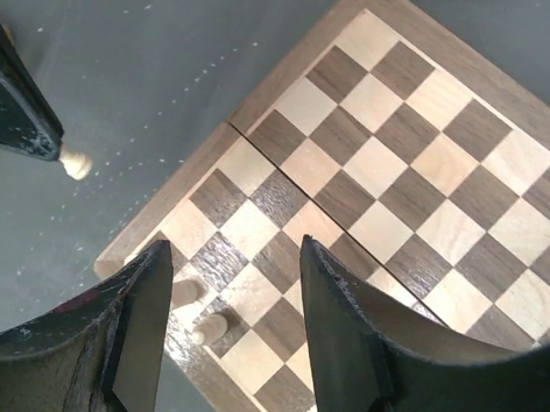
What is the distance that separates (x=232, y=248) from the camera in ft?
1.010

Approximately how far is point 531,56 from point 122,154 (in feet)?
0.994

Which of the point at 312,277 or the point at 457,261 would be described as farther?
the point at 457,261

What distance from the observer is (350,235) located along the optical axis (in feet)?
0.979

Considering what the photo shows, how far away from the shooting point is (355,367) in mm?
80

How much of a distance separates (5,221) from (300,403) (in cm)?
27.2

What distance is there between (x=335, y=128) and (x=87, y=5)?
0.239 meters

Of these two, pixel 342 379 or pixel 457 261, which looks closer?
pixel 342 379

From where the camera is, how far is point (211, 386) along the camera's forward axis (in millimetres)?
303

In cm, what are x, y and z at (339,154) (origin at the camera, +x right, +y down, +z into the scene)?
(4.2, -3.4, 30.3)

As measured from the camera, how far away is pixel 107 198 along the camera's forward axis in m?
0.352

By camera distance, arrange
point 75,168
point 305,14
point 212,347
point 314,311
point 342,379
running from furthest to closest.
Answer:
point 305,14 → point 212,347 → point 75,168 → point 314,311 → point 342,379

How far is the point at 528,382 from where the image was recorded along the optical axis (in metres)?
0.039

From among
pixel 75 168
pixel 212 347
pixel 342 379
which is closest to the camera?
pixel 342 379

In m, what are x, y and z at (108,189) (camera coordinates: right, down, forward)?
(-0.131, -0.013, 0.352)

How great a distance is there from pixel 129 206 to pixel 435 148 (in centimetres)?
22.4

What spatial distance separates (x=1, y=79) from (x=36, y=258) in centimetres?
20.2

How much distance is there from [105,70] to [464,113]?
0.895 feet

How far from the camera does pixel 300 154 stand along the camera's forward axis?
30.7 centimetres

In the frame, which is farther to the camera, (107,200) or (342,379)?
(107,200)

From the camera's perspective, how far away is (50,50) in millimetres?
371

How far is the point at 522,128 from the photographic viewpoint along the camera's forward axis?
11.42 inches

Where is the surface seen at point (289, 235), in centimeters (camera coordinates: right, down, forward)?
(0.9, 1.9, 30.3)
